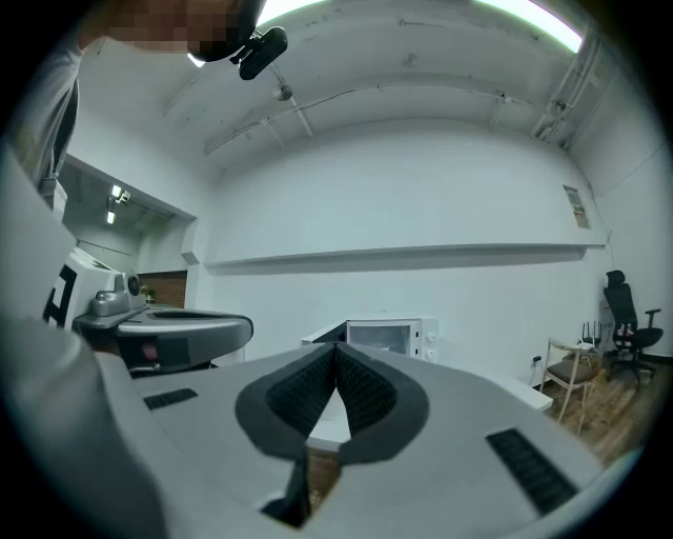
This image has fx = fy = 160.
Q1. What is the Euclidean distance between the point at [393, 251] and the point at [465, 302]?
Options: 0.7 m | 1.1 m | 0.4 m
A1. 0.7 m

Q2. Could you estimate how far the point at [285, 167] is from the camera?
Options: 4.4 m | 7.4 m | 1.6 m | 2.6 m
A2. 1.6 m

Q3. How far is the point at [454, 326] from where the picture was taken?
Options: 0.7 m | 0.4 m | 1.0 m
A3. 1.0 m

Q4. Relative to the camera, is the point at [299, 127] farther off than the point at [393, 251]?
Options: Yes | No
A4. Yes

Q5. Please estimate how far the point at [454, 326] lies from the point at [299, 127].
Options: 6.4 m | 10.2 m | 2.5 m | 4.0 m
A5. 2.5 m

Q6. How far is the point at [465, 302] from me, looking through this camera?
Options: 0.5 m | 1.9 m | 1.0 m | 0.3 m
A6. 1.0 m

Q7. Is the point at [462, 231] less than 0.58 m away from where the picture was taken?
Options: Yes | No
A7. No

